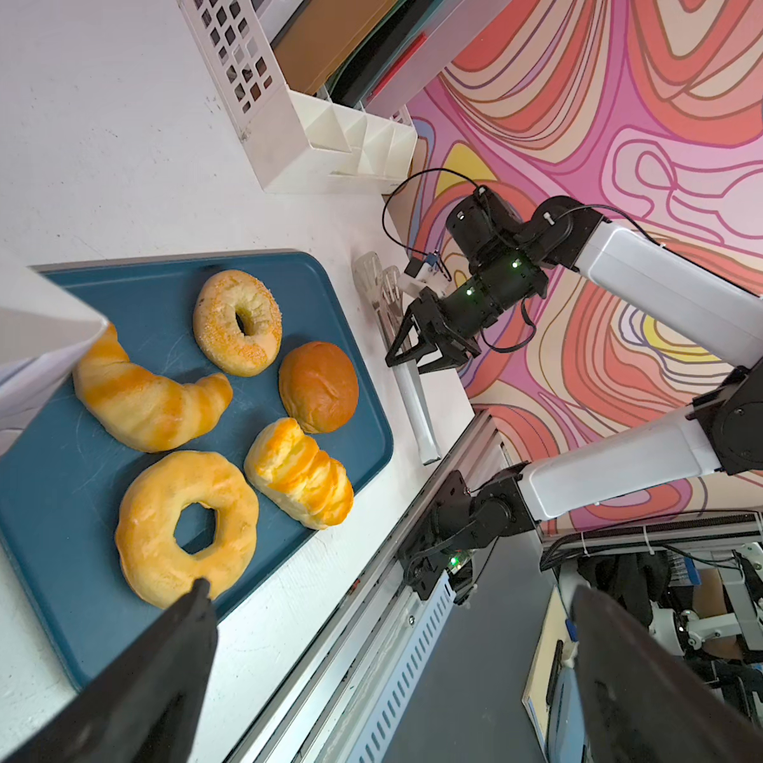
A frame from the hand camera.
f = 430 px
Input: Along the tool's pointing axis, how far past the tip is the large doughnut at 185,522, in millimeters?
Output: The large doughnut at 185,522: 185 millimeters.
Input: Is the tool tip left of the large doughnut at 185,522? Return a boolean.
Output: false
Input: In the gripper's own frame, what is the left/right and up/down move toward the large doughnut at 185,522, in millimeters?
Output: You'd move 157 millimeters to the left and 155 millimeters down.
